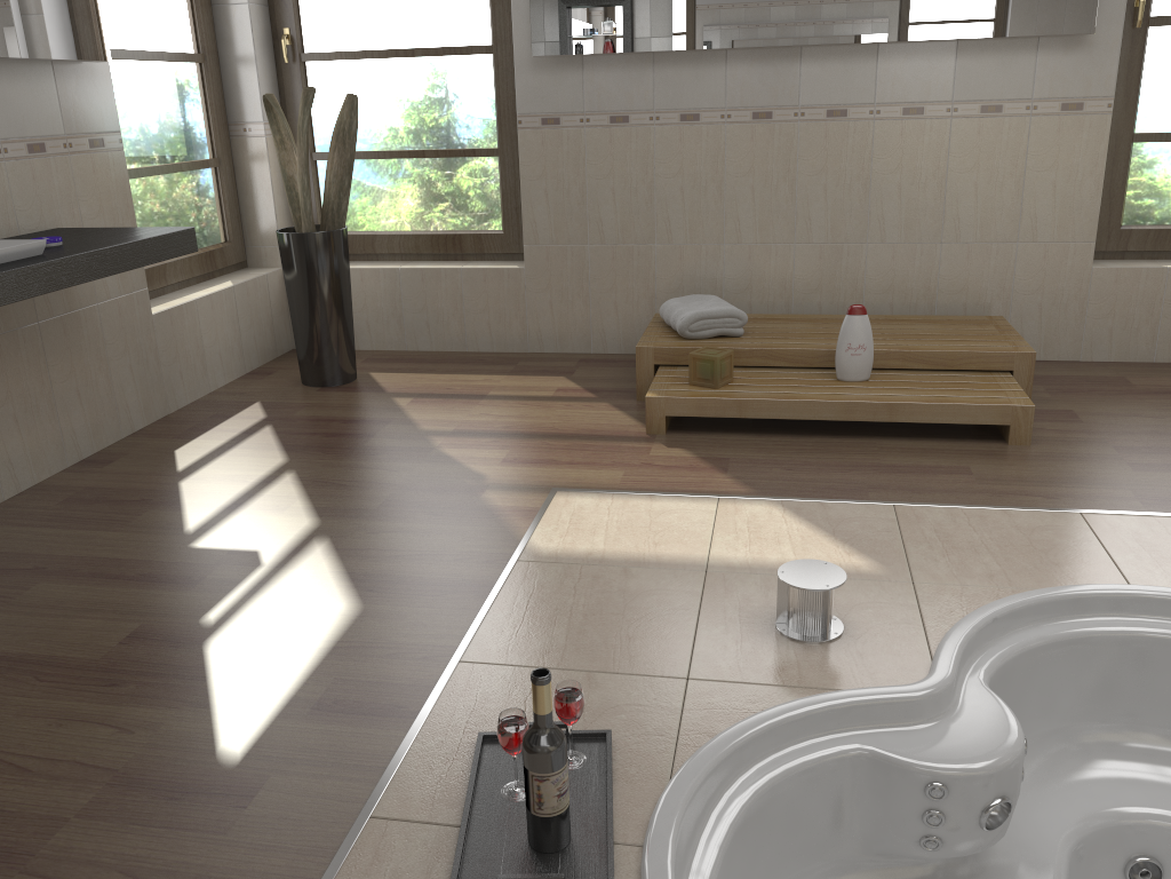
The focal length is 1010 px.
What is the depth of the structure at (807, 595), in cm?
225.3
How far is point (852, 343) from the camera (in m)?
3.58
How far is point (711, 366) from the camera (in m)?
3.60
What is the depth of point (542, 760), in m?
1.55
